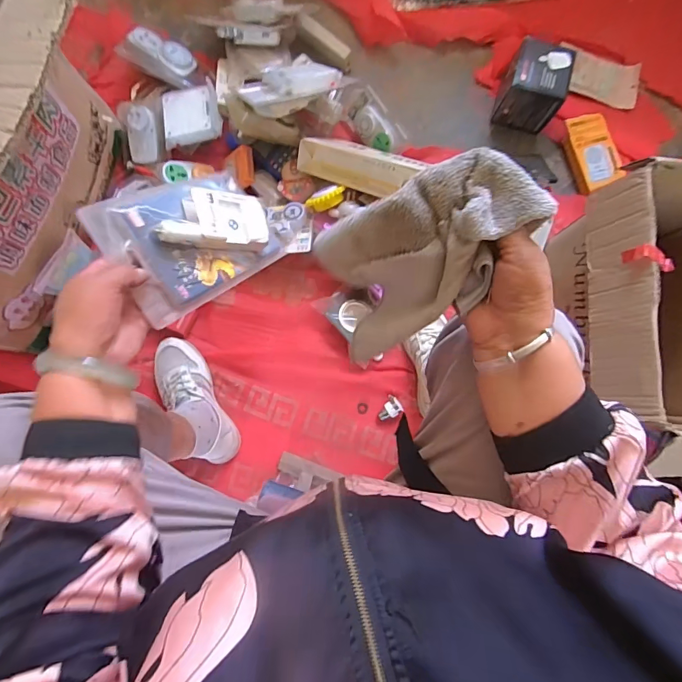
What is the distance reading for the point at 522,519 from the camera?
0.891 feet

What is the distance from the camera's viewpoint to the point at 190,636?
20.3 cm

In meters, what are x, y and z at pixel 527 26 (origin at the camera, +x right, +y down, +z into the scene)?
(0.429, -0.721, 0.957)

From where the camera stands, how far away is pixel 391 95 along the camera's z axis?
940mm

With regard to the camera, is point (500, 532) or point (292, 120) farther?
point (292, 120)

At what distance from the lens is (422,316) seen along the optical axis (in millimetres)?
355

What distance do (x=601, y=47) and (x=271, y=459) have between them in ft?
4.062

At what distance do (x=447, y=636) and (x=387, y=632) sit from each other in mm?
31

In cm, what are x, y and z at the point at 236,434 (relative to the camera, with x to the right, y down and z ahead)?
(-19.3, 17.3, 76.6)

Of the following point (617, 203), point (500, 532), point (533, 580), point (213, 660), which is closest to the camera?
point (213, 660)

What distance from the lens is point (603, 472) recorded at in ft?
0.976

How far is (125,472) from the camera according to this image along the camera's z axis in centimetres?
31.6

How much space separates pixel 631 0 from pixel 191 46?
3.447ft

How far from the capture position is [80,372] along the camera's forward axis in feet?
1.080

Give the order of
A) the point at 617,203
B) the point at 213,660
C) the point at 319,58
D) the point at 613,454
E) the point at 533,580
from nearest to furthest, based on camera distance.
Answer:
the point at 213,660 < the point at 533,580 < the point at 613,454 < the point at 617,203 < the point at 319,58

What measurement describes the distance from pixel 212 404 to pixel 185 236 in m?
0.397

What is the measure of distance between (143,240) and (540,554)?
0.411 meters

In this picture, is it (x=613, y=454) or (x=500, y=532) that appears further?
(x=613, y=454)

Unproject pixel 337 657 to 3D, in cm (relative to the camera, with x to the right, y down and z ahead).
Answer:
(-0.2, 14.9, 19.6)

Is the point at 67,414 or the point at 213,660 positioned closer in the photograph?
the point at 213,660

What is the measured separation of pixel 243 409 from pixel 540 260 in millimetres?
626

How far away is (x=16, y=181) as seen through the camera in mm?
569

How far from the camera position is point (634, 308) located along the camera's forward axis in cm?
56.7
